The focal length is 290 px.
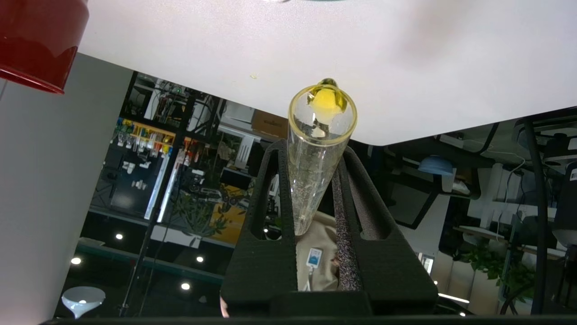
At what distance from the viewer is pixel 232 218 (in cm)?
362.6

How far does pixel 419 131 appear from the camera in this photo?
35.1cm

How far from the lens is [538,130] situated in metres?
0.251

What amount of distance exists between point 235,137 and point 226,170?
35.4 centimetres

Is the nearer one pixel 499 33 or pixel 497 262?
pixel 499 33

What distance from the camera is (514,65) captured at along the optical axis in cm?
17.4

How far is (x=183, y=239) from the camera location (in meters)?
3.715

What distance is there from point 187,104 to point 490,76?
59.22 inches

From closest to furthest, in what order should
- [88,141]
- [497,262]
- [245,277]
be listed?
[245,277], [88,141], [497,262]

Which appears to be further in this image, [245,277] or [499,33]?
[499,33]

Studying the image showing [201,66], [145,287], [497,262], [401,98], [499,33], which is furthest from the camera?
[145,287]

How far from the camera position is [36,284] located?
0.680 metres

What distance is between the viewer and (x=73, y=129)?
65.5cm

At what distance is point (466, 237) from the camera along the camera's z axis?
9.420 ft

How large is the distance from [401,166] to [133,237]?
135.21 inches

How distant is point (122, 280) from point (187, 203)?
52.62 inches

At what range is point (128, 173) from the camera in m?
3.754

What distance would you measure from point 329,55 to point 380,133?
21.1 cm

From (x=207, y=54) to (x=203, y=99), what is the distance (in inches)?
91.88

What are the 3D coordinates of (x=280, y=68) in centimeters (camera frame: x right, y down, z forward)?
(-0.5, -9.1, 28.8)

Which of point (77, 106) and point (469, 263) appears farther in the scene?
point (469, 263)

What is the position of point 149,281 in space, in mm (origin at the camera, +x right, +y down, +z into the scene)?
(-1682, 1500, 3580)

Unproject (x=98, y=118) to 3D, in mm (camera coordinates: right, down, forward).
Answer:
(-485, -110, 750)
